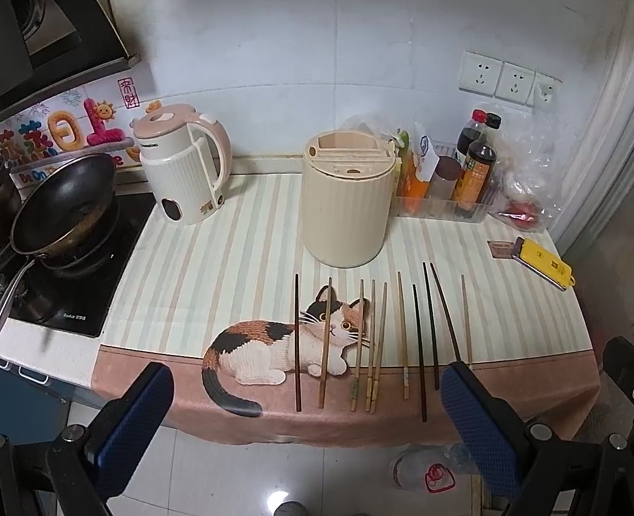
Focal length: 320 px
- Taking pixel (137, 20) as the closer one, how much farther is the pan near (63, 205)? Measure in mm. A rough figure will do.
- Looks like 173 mm.
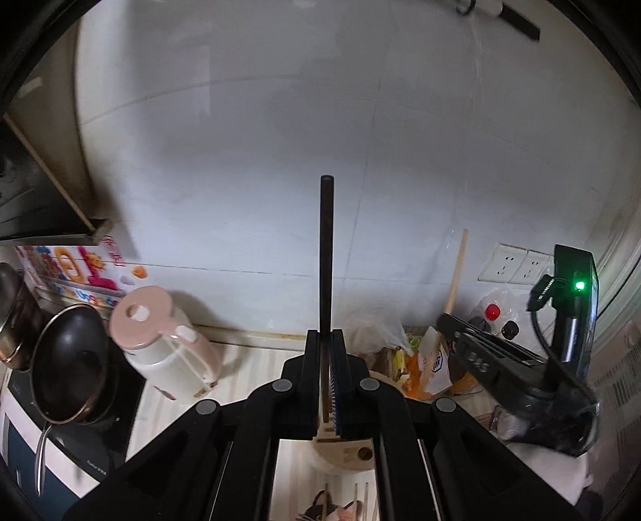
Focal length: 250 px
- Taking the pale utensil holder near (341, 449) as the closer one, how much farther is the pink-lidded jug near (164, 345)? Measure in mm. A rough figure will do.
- Looks like 66 mm.
